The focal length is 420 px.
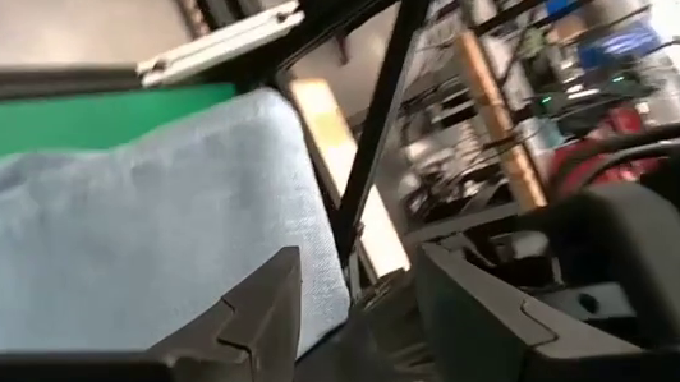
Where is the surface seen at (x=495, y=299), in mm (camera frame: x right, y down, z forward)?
(27, 19, 73)

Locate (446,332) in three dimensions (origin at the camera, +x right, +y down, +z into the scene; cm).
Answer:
(2.2, 2.9, 8.5)

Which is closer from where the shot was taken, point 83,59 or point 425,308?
point 425,308

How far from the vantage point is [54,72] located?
0.923 ft

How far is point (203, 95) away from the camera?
39.3cm

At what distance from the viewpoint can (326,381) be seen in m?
0.156

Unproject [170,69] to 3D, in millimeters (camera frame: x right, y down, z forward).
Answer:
(-151, -108, 360)

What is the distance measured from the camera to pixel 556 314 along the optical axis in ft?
0.225

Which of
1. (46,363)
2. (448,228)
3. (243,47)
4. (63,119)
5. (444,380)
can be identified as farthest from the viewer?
(448,228)

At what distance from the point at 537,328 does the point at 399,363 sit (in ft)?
0.323

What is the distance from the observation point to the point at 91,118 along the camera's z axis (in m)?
0.290

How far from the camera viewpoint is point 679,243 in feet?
0.397

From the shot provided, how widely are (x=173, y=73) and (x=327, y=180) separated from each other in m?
0.213

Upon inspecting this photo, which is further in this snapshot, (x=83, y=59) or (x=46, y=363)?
(x=83, y=59)

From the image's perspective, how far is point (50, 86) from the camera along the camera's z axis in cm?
27.5

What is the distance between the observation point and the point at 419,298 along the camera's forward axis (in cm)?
10.0

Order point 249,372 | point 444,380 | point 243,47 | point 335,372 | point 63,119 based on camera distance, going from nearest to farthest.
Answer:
point 249,372 → point 444,380 → point 335,372 → point 63,119 → point 243,47

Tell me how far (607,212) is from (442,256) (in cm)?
6.2

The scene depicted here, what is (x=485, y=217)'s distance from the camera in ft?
4.642

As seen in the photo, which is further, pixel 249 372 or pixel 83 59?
pixel 83 59

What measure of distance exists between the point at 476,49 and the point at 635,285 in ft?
5.414

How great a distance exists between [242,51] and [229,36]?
0.058 feet

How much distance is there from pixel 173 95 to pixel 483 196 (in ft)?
5.248
